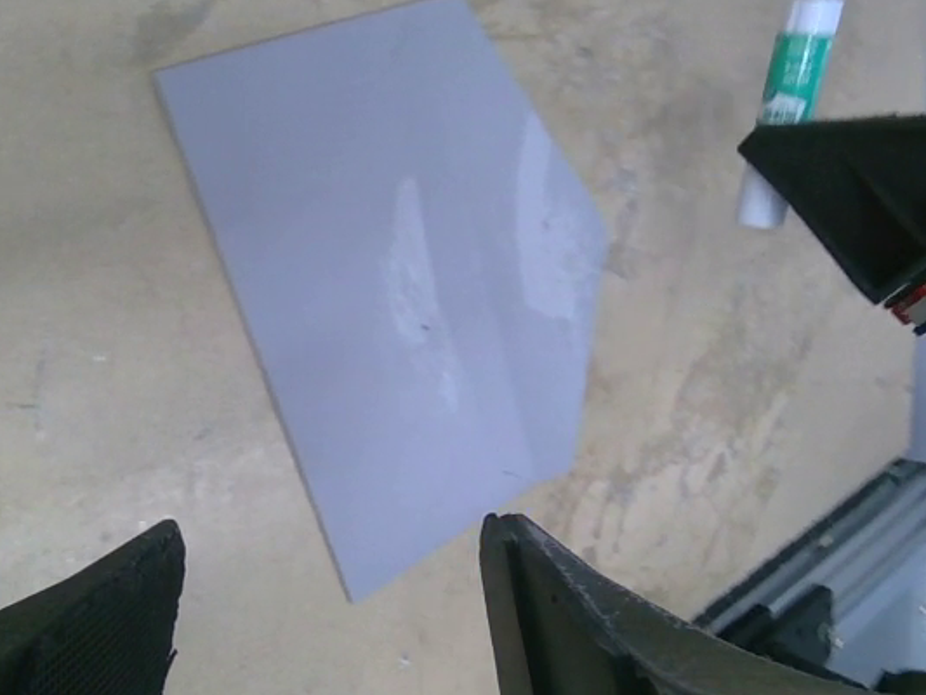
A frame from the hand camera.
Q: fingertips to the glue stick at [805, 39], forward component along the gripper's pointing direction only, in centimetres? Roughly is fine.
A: Around 19 cm to go.
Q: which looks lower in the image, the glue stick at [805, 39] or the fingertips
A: In the image, the fingertips appear lower than the glue stick at [805, 39].
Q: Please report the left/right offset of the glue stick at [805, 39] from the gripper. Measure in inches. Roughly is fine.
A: From here, 6 in to the right.
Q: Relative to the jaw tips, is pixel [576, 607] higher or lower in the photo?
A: In the photo, pixel [576, 607] appears lower than the jaw tips.
